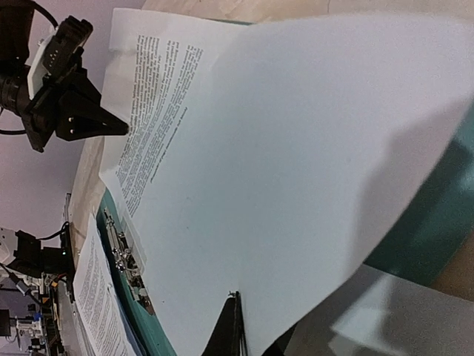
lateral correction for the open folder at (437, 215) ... 68 mm to the right
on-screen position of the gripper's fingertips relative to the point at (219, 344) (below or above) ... above
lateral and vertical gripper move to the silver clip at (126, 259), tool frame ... 106 mm to the left; 74 mm down
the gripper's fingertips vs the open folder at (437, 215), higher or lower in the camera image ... lower
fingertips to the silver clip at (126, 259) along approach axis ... 100 mm
